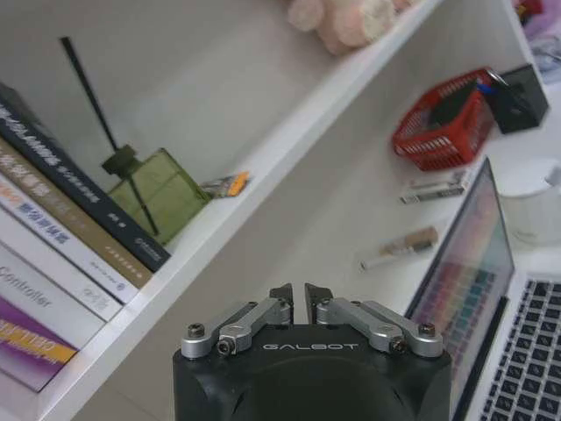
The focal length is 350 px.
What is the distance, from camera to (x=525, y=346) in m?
0.396

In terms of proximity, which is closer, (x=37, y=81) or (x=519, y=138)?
(x=37, y=81)

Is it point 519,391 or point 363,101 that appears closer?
point 519,391

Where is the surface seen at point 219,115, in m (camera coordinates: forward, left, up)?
(0.599, 0.108, 0.173)

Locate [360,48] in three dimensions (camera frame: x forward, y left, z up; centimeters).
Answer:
(60.3, -13.9, 29.2)

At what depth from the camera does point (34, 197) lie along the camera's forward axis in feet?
0.970

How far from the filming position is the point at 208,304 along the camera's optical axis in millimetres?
568

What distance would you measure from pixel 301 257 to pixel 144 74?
16.51 inches

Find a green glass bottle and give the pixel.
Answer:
(159, 189)

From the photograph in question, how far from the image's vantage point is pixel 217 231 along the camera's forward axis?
1.082 feet

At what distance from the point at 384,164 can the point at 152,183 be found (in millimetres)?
583

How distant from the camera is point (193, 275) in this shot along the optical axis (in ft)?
1.033

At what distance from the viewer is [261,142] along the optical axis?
21.38 inches

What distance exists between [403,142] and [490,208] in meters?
0.423

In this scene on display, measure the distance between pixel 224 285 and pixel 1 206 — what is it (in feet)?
1.166

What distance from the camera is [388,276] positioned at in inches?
25.50

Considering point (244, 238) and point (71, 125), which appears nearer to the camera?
point (71, 125)

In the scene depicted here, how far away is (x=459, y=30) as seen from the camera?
2.534 feet
